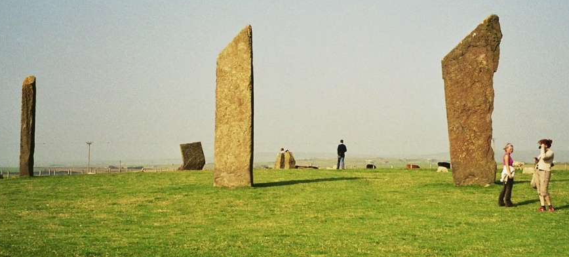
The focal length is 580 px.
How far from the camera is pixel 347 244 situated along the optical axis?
12142mm

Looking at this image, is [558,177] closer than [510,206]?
No

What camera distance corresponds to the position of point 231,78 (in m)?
22.7

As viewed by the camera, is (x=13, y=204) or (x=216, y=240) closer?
(x=216, y=240)

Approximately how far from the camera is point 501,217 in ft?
50.9

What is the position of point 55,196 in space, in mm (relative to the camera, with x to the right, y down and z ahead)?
(-8479, 2511, 21414)

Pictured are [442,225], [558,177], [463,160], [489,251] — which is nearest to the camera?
[489,251]

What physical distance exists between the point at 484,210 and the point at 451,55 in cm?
817

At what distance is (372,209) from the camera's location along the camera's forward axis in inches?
679

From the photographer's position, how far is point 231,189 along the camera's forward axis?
2190cm

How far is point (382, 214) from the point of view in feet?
53.3

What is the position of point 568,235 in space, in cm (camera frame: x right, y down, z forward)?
(638, 240, 1299)

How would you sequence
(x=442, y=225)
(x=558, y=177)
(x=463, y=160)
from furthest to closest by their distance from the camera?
1. (x=558, y=177)
2. (x=463, y=160)
3. (x=442, y=225)

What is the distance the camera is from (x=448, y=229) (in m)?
13.9

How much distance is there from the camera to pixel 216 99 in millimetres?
22942

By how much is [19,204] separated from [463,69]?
1692cm

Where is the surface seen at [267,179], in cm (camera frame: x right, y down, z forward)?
(-79, 233, 2622)

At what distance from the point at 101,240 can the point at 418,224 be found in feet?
25.1

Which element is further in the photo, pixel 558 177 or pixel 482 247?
pixel 558 177

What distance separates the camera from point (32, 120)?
104 feet

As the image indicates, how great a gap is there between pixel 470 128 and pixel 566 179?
22.6ft

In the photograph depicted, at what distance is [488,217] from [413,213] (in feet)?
6.52

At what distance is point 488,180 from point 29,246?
16.5 m
